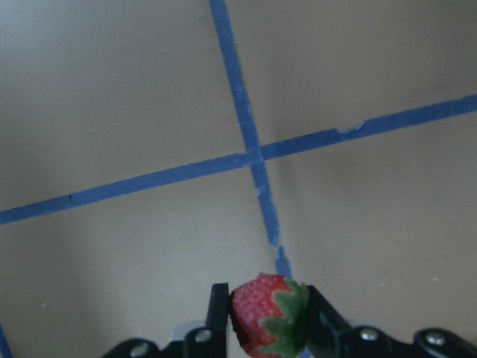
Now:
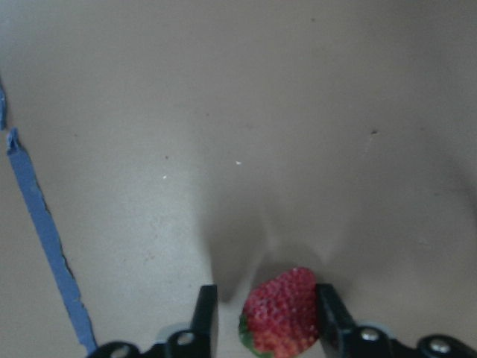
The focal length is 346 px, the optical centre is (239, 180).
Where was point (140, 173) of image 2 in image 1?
[363, 281]
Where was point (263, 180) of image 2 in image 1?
[449, 292]
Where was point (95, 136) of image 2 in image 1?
[335, 256]
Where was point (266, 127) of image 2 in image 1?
[455, 259]
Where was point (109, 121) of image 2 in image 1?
[346, 247]
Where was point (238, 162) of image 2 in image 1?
[433, 280]
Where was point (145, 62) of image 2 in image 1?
[377, 213]
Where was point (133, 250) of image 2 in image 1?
hidden
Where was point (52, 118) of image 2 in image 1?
[307, 242]
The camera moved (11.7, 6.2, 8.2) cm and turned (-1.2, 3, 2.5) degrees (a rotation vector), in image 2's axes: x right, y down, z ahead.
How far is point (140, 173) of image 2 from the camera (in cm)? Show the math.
Same point in image 1: (363, 281)
Lens distortion: small
With the camera's turn undone = (363, 281) rotated by (1.2, -3, -2.5) degrees = (346, 267)
Disparity in x = 346 - 140 = 206 px
Pixels from centre = 346 - 239 = 107 px
Depth = (focal length × move right - pixels from centre × move ahead) / disparity = (346 × 11.7 - 107 × 8.2) / 206 = (4048.2 - 877.4) / 206 = 3170.8 / 206 = 15.4 cm
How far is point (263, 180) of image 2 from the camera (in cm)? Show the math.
Same point in image 1: (449, 292)
Lens distortion: small
With the camera's turn undone = (449, 292) rotated by (1.2, -3, -2.5) degrees = (428, 272)
Disparity in x = 428 - 263 = 165 px
Pixels from centre = 428 - 239 = 189 px
Depth = (focal length × move right - pixels from centre × move ahead) / disparity = (346 × 11.7 - 189 × 8.2) / 165 = (4048.2 - 1549.8) / 165 = 2498.4 / 165 = 15.1 cm
